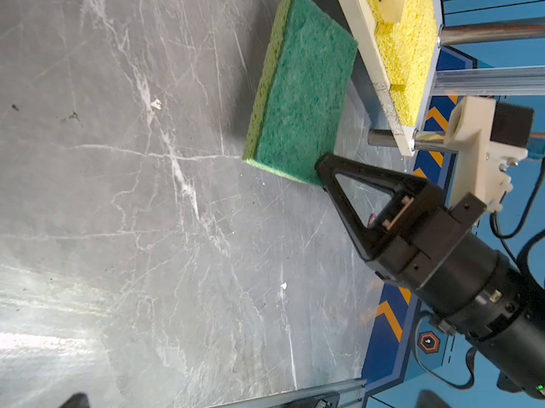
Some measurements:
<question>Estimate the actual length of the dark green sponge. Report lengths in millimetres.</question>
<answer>117 mm</answer>
